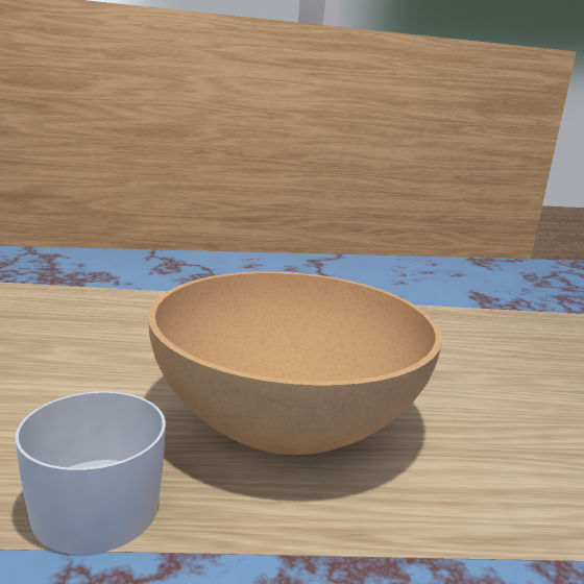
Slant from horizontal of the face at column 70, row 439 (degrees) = 86
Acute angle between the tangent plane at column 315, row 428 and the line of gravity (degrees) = 24
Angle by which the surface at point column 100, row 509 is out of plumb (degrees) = 4
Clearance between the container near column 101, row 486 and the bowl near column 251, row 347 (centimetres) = 1.3
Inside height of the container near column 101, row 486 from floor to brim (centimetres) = 3.1
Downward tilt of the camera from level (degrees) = 19
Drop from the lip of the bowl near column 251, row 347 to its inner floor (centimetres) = 5.4
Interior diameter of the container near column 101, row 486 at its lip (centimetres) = 5.1
